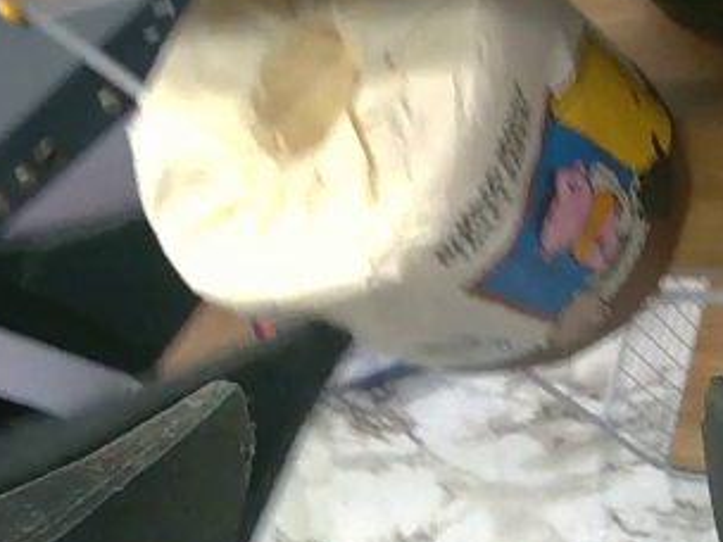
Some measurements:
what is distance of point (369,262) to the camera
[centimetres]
The distance from the camera to point (369,262) comes out to 20 cm.

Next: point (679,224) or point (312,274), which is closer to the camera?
Of the two, point (679,224) and point (312,274), the one nearest the camera is point (312,274).

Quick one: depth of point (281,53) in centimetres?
The distance between the lens and point (281,53) is 24 cm.

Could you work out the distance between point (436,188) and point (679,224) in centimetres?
A straight line from point (436,188) to point (679,224) would be 10 cm long.

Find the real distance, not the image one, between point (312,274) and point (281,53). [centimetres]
Point (312,274) and point (281,53) sit about 6 cm from each other.

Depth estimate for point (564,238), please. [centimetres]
Relative to the camera, point (564,238) sits at a depth of 22 cm.

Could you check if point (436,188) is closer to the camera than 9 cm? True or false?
False.

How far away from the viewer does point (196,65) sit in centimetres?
In this image, the depth of point (196,65) is roughly 26 cm.

